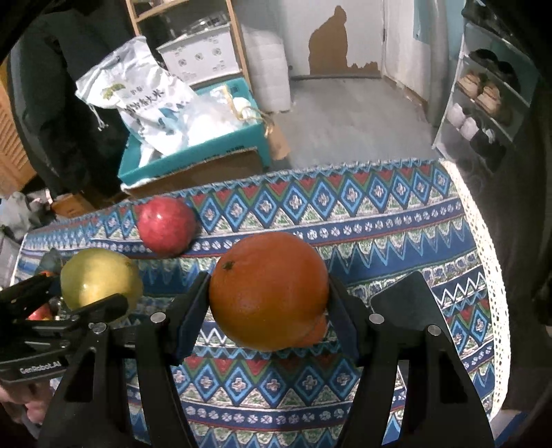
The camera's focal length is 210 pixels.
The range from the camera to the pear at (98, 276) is 4.7 inches.
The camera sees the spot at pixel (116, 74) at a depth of 12.6 inches.
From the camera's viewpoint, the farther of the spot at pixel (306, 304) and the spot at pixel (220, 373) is the spot at pixel (220, 373).
